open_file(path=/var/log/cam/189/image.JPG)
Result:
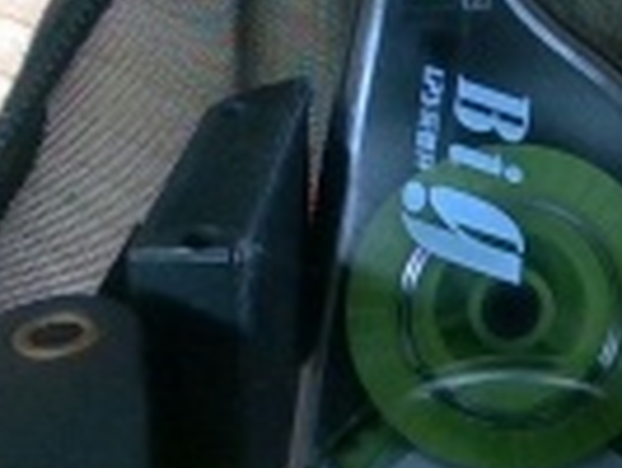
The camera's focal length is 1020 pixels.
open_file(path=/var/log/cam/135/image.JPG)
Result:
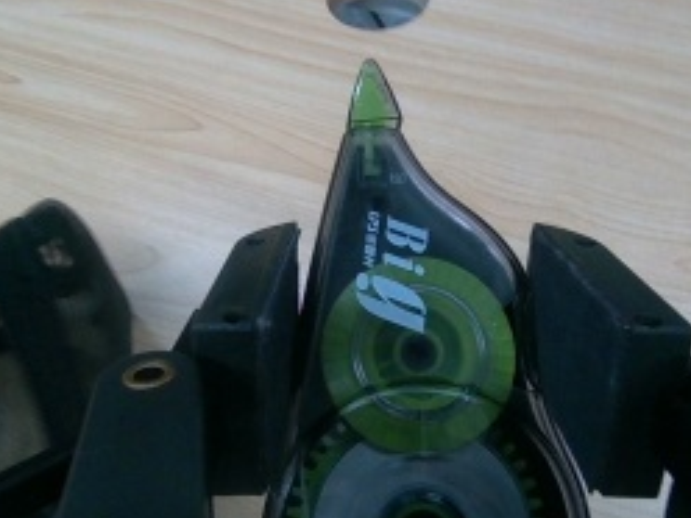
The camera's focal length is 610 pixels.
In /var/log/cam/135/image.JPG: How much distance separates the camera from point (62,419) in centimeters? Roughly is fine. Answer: 13cm.
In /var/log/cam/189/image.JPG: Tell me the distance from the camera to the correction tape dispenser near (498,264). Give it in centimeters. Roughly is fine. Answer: 10cm.
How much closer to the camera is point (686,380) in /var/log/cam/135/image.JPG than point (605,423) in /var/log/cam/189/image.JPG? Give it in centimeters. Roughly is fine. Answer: 2cm.
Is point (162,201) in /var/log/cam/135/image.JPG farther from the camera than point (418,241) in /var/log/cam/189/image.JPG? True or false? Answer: True.
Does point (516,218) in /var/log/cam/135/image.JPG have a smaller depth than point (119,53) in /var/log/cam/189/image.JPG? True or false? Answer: False.
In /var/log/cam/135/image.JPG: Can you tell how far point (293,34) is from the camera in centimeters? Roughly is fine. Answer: 28cm.
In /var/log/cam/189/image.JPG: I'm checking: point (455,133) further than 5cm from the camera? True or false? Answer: True.
